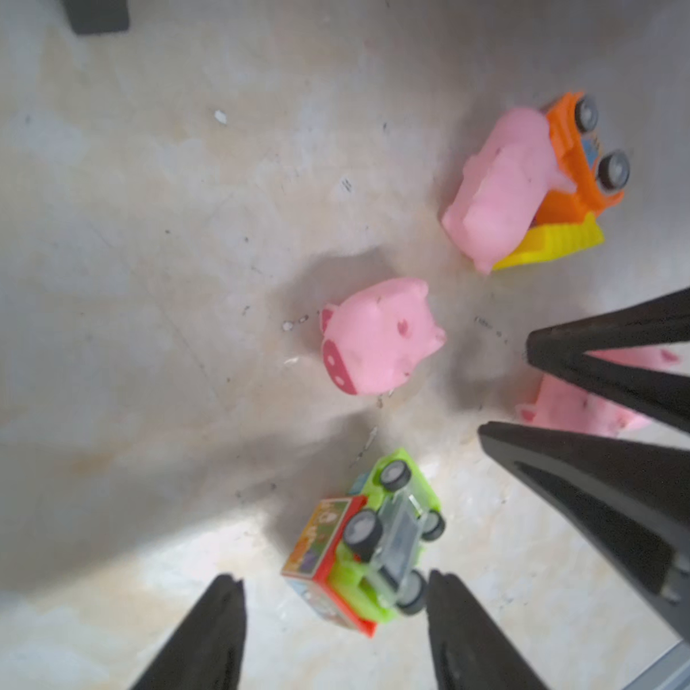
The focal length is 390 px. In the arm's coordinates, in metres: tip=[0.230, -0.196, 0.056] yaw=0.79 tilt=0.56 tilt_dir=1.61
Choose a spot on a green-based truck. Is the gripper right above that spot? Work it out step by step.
Green-based truck: pixel (370, 544)
Going straight down, the gripper lands at: (271, 504)
Error right in the picture ≈ 0.017 m
Error up in the picture ≈ 0.001 m
Picture right, in the arm's axes = (cos(yaw), sin(yaw)) = (cos(0.79), sin(0.79)) = (0.704, 0.710)
Picture up, in the arm's axes = (-sin(yaw), cos(yaw)) = (-0.710, 0.704)
Move = error right * picture right + error up * picture up = 0.017 * (0.704, 0.710) + 0.001 * (-0.710, 0.704) = (0.011, 0.013) m
Goal = tip + move = (0.230, -0.196) + (0.011, 0.013) = (0.241, -0.183) m
Distance to move = sqrt(0.011^2 + 0.013^2) = 0.017 m
Lined up (within 0.02 m)? 0.017 < 0.02, so yes
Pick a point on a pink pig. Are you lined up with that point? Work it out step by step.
Pink pig: pixel (381, 337)
Going straight down, the gripper lands at: (271, 504)
Error right in the picture ≈ 0.027 m
Error up in the picture ≈ 0.054 m
Picture right, in the arm's axes = (cos(yaw), sin(yaw)) = (cos(0.79), sin(0.79)) = (0.704, 0.710)
Picture up, in the arm's axes = (-sin(yaw), cos(yaw)) = (-0.710, 0.704)
Move = error right * picture right + error up * picture up = 0.027 * (0.704, 0.710) + 0.054 * (-0.710, 0.704) = (-0.019, 0.057) m
Goal = tip + move = (0.230, -0.196) + (-0.019, 0.057) = (0.211, -0.139) m
Distance to move = sqrt((-0.019)^2 + 0.057^2) = 0.060 m
Lined up (within 0.02 m)? 0.060 >= 0.02, so no
